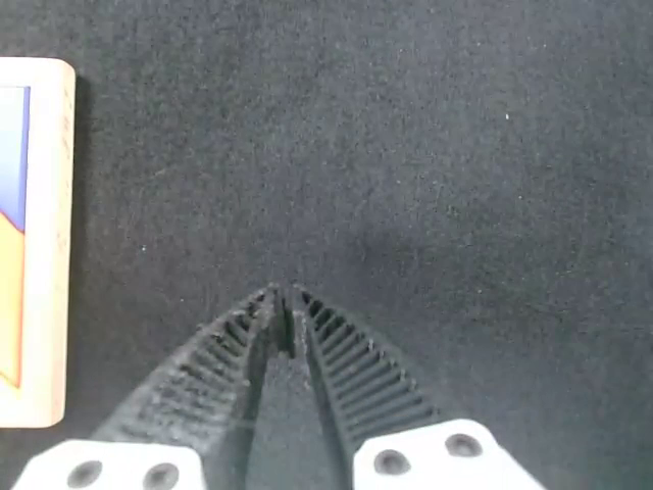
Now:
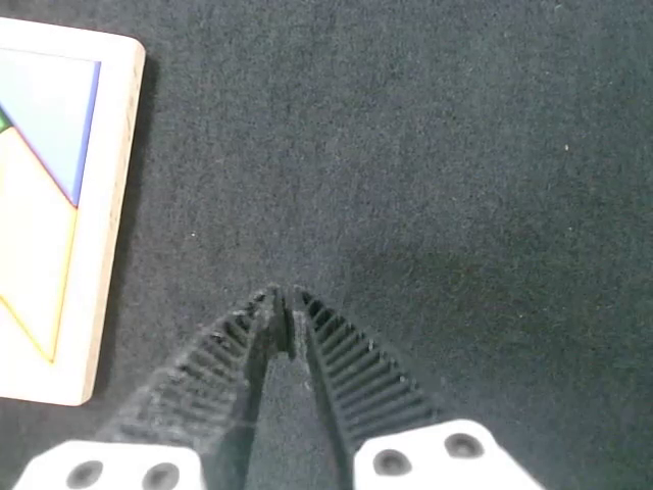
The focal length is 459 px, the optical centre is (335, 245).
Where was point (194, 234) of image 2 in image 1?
[144, 248]
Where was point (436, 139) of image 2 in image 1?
[373, 124]
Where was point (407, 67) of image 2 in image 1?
[336, 56]
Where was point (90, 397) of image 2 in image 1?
[62, 417]
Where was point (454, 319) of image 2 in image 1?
[411, 301]
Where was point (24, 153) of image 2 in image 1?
out of view
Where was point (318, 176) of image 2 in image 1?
[260, 175]
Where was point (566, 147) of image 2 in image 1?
[506, 116]
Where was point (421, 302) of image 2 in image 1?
[377, 288]
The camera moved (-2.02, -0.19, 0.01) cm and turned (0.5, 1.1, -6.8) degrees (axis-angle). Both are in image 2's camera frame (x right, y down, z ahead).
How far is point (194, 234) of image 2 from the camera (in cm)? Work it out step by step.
In image 1: (144, 248)
Lens distortion: small
Without the rotation = (144, 248) rotated by (-0.5, -1.1, 6.8) degrees = (134, 229)
Shift in x = 134 − 194 = -60 px
Pixels from centre = 134 − 335 = -201 px
Depth = (focal length × move right − pixels from centre × move ahead) ÷ shift = (459 × (-2.02) − (-201) × 0.01) ÷ (-60) = (-927.18 − (-2.01)) ÷ (-60) = -925.17 ÷ (-60) = 15.4 cm
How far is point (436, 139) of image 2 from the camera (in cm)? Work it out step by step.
In image 1: (373, 124)
Lens distortion: small
Without the rotation = (373, 124) rotated by (-0.5, -1.1, 6.8) degrees = (378, 133)
Shift in x = 378 − 436 = -58 px
Pixels from centre = 378 − 335 = 43 px
Depth = (focal length × move right − pixels from centre × move ahead) ÷ shift = (459 × (-2.02) − 43 × 0.01) ÷ (-58) = (-927.18 − 0.43) ÷ (-58) = -927.61 ÷ (-58) = 16.0 cm
